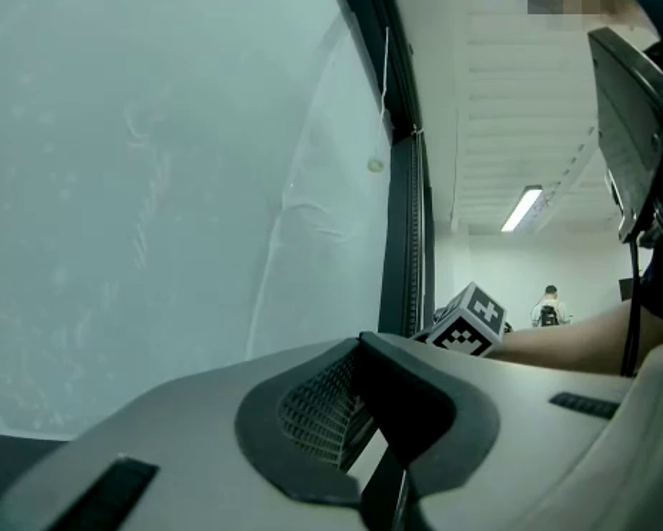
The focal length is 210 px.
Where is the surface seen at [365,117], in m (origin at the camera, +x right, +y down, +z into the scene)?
(0.068, -0.315, 0.390)

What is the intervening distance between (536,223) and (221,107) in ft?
13.73

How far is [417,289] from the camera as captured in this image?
491 millimetres

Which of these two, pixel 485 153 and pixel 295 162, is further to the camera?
pixel 485 153

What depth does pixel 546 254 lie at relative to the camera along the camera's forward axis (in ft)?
8.63

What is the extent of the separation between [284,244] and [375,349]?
5.36 inches

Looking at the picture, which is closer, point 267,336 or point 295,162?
point 267,336

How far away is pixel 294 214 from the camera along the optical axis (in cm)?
21.1

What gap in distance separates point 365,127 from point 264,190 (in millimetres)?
334

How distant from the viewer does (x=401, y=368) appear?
0.08 m

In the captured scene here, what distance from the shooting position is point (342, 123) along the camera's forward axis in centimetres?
29.6

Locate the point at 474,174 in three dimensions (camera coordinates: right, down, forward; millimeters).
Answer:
(1666, -1037, 2045)

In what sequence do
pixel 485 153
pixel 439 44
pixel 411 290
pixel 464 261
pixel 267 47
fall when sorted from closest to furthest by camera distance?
1. pixel 267 47
2. pixel 411 290
3. pixel 439 44
4. pixel 485 153
5. pixel 464 261

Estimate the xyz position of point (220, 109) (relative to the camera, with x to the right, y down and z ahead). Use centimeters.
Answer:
(-8.3, -10.7, 12.2)

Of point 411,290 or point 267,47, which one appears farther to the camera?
point 411,290

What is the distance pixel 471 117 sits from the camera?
54.26 inches

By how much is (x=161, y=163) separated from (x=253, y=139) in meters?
0.08

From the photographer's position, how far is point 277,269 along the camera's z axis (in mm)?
194

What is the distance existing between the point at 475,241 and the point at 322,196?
3718mm

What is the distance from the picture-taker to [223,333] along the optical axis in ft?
0.47

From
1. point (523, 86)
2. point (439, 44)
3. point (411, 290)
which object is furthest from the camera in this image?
point (523, 86)

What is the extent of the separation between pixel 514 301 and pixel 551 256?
3.722ft

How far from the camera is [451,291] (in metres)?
2.94
